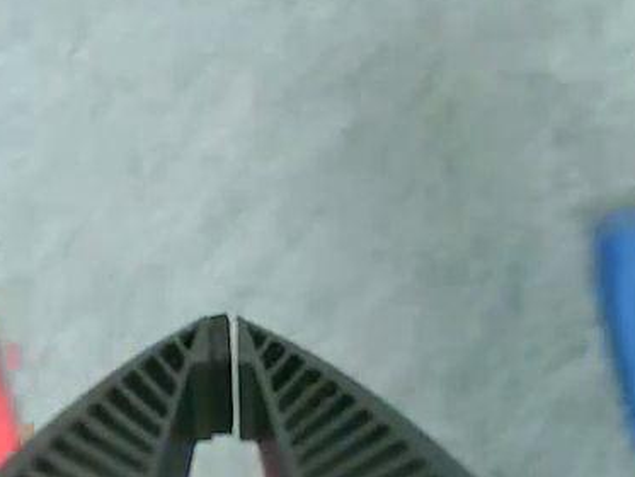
<question>Tell me the distance from the viewpoint to the spot at (610, 147). I need it in millimeters. Number only.</question>
<answer>299</answer>
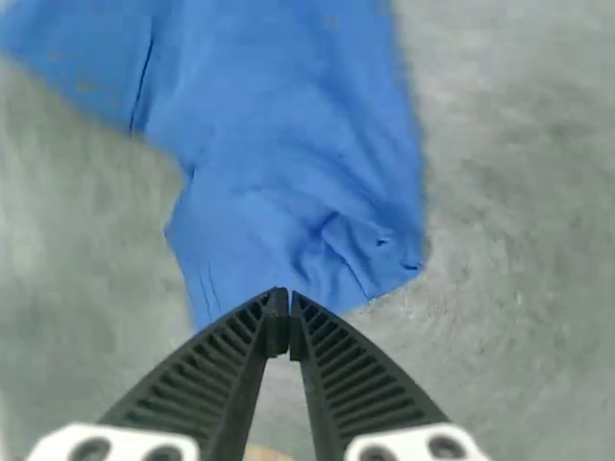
<question>Tell me the distance from the viewpoint to the blue shirt located at (280, 162). I need it in millimeters. Number only.</question>
<answer>245</answer>
